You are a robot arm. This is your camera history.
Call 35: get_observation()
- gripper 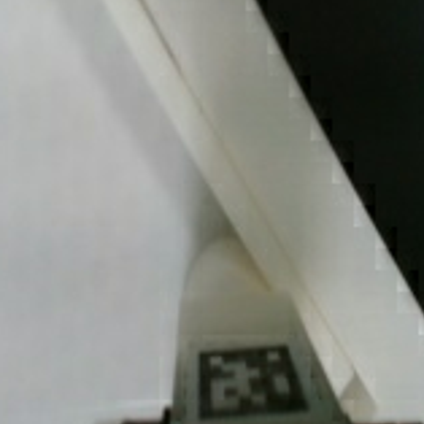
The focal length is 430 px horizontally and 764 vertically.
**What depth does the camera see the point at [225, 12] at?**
Approximately 10.8 centimeters.

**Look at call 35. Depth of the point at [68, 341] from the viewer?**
Approximately 13.7 centimeters.

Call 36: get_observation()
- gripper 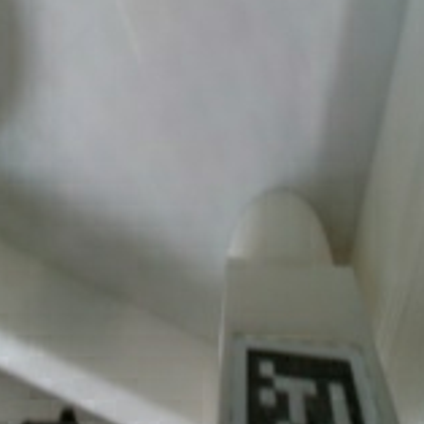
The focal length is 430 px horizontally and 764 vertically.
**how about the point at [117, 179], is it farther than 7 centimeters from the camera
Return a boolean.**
True

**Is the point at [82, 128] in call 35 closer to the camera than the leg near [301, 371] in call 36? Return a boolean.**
False

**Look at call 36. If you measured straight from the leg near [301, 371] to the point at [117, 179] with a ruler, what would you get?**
Approximately 6.8 centimeters.

